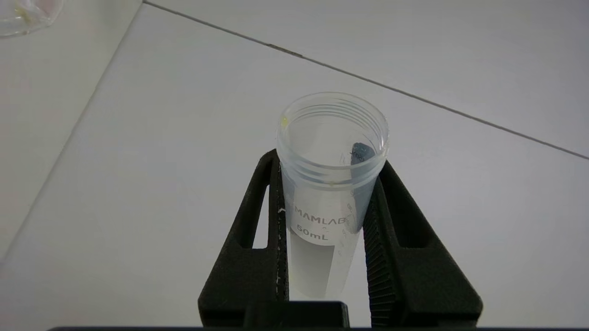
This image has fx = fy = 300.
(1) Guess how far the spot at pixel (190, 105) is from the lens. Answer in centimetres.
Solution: 32.2 centimetres
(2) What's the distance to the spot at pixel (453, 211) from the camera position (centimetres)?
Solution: 37.0 centimetres
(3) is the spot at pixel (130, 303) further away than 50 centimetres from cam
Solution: nope
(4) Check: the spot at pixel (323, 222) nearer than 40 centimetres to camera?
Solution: yep
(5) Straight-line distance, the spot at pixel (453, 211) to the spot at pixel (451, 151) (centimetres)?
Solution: 8.2 centimetres
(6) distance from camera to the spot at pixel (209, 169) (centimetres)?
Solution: 30.6 centimetres
